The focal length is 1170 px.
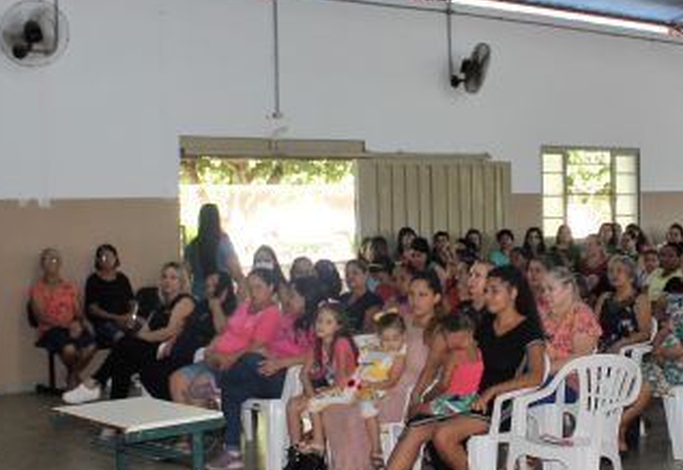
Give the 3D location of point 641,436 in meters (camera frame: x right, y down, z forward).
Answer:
(1.72, 1.16, 6.57)

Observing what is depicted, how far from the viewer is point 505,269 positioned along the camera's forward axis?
5.19 meters

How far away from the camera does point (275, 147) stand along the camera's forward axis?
35.3 ft

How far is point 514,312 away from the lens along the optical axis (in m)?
5.21

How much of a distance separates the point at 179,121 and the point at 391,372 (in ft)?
17.1

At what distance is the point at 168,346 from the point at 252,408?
1043mm

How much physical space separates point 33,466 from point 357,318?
225 centimetres

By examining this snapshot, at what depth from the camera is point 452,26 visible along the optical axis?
39.6 feet

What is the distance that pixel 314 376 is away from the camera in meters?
6.13

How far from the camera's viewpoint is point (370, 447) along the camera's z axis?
555cm

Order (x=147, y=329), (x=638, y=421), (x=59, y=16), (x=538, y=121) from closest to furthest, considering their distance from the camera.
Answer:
1. (x=638, y=421)
2. (x=147, y=329)
3. (x=59, y=16)
4. (x=538, y=121)

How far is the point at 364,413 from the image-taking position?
5.54 metres

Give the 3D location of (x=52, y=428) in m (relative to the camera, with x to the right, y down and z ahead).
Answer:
(-1.86, 1.26, 7.82)

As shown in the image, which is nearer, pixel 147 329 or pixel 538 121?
pixel 147 329

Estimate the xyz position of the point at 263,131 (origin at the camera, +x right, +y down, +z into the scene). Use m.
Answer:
(-0.70, -0.93, 10.72)

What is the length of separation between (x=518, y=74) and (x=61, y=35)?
5.10 m

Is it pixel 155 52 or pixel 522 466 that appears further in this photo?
pixel 155 52

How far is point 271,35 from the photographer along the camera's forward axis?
35.3 feet

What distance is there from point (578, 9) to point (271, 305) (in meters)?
8.25

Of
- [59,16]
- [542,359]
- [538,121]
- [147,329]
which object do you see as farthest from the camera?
[538,121]

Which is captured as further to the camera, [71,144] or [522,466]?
[71,144]

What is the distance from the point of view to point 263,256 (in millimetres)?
8390

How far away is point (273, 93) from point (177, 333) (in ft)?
12.7
